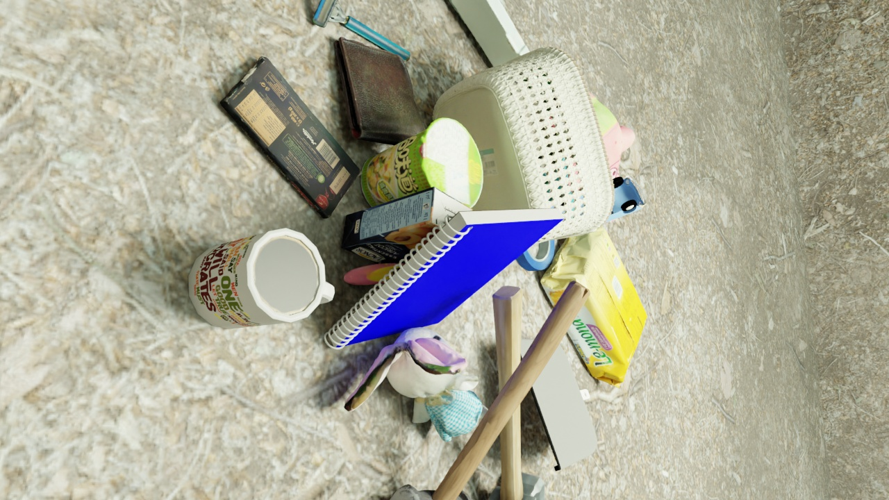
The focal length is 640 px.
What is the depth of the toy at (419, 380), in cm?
69.0
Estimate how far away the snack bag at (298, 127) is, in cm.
62.9
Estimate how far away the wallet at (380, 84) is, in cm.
71.7
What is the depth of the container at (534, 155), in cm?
79.5
